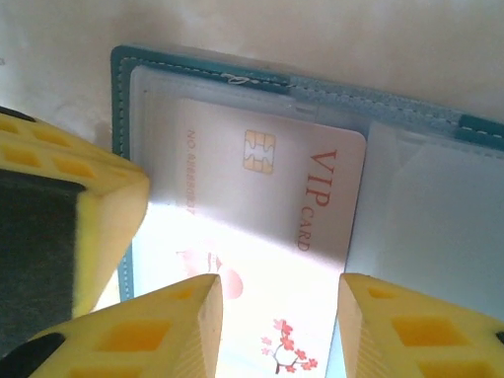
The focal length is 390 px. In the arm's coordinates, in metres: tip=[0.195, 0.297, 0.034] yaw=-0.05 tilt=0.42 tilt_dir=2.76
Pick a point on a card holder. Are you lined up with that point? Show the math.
Card holder: pixel (476, 205)
Going straight down, the gripper lands at: (307, 249)
Gap right in the image ≈ 0.041 m
Gap up in the image ≈ 0.020 m
Image right, in the arm's axes = (cos(yaw), sin(yaw)) = (cos(-0.05), sin(-0.05)) = (0.999, -0.050)
Image up, in the arm's axes = (-sin(yaw), cos(yaw)) = (0.050, 0.999)
Move = gap right × image right + gap up × image up = 0.041 × (0.999, -0.050) + 0.020 × (0.050, 0.999) = (0.042, 0.018) m
New position = tip + move = (0.195, 0.297) + (0.042, 0.018) = (0.237, 0.315) m
Distance to move = √(0.042² + 0.018²) = 0.046 m
Lined up (within 0.02 m)? 0.046 ≥ 0.02, so no
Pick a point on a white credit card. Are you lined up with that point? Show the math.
White credit card: pixel (256, 212)
Going straight down, the gripper lands at: (307, 249)
Gap right in the image ≈ -0.015 m
Gap up in the image ≈ 0.008 m
Image right, in the arm's axes = (cos(yaw), sin(yaw)) = (cos(-0.05), sin(-0.05)) = (0.999, -0.050)
Image up, in the arm's axes = (-sin(yaw), cos(yaw)) = (0.050, 0.999)
Move = gap right × image right + gap up × image up = -0.015 × (0.999, -0.050) + 0.008 × (0.050, 0.999) = (-0.015, 0.009) m
New position = tip + move = (0.195, 0.297) + (-0.015, 0.009) = (0.180, 0.306) m
Distance to move = √((-0.015)² + 0.009²) = 0.017 m
Lined up (within 0.02 m)? 0.017 < 0.02, so yes
